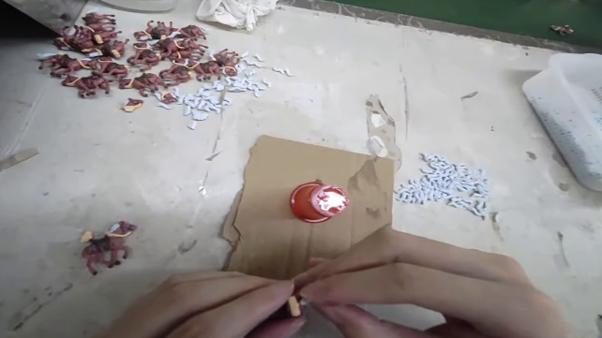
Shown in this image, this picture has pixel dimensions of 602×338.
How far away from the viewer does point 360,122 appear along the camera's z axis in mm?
278

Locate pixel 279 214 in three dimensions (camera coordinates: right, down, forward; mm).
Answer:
(-17, 42, 231)

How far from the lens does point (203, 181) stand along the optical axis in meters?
0.223

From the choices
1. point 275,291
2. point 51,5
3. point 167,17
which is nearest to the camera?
point 275,291

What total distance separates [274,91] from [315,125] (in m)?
0.056

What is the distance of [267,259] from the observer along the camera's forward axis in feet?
0.728

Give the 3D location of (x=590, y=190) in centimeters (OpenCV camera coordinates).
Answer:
(31.5, 2.6, 35.0)

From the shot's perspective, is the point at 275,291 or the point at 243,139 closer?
the point at 275,291

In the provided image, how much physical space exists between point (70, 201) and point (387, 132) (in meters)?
0.264

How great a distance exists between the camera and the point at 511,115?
0.347m

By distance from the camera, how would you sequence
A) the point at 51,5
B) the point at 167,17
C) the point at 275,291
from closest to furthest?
the point at 275,291, the point at 51,5, the point at 167,17

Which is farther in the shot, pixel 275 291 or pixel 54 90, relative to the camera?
pixel 54 90

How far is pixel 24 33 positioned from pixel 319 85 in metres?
0.253

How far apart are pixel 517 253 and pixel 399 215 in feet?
0.382

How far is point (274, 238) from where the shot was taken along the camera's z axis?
0.744ft

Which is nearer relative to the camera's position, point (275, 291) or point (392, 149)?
point (275, 291)

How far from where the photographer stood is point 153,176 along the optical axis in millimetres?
212

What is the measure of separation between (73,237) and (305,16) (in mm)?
329

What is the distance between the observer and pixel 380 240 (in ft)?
0.506

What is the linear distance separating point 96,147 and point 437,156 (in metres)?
0.293

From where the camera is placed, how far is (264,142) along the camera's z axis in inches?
9.55

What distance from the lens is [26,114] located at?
190 millimetres

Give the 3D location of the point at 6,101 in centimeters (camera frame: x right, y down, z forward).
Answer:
(-21.1, -6.2, 18.7)
